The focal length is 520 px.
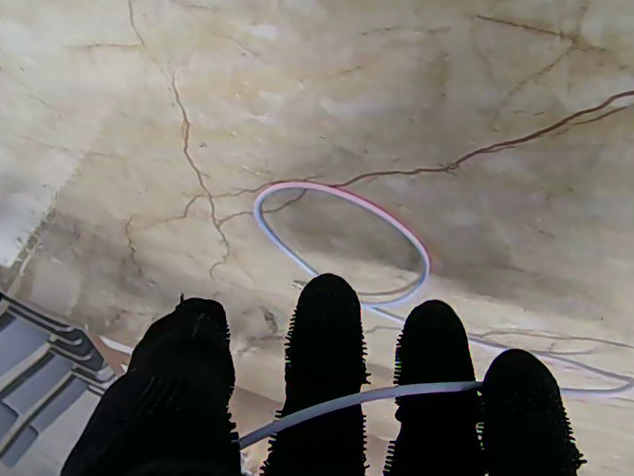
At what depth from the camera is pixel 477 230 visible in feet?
0.554

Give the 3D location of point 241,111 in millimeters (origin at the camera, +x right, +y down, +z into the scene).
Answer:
(-24, -39, 166)

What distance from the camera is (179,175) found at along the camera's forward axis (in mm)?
222

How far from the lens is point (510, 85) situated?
0.118 m

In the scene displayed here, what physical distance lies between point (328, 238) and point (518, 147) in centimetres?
9.7

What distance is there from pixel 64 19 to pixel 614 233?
0.173 m

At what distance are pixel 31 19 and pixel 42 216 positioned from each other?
0.221 metres

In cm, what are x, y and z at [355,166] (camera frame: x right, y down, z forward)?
(1.2, -2.2, 16.6)

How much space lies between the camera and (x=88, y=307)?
660 mm

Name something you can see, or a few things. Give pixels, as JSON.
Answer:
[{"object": "cable", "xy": [362, 398]}]

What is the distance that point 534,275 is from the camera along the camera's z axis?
177mm

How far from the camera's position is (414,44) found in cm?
12.0

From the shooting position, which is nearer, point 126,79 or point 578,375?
point 126,79

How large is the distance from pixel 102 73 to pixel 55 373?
0.958m

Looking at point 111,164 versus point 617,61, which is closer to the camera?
point 617,61

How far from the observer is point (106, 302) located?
57.1 centimetres

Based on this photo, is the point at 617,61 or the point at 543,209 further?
the point at 543,209

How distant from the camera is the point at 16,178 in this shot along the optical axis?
12.32 inches
